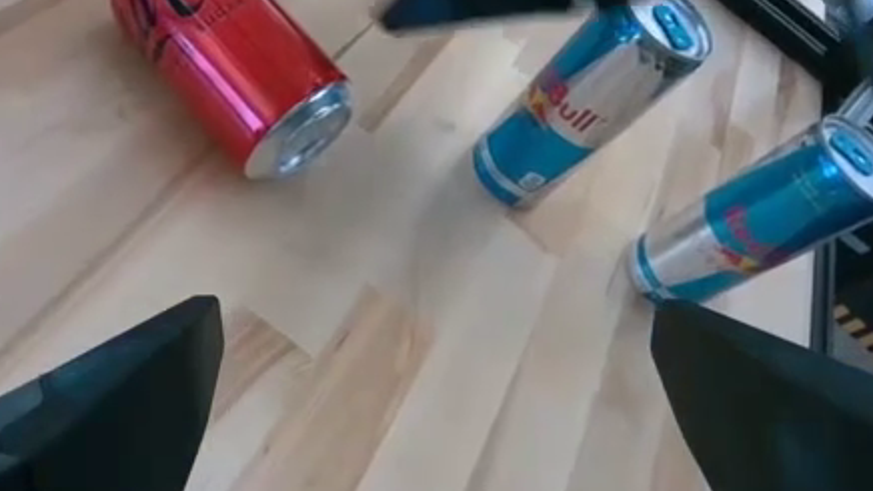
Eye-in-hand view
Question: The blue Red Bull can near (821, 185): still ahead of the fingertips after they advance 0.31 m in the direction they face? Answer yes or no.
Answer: no

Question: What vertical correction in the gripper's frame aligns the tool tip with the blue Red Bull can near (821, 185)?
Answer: down 0.034 m

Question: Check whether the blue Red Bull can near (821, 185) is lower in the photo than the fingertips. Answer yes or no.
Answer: no

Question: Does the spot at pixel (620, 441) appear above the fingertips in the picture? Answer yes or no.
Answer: no

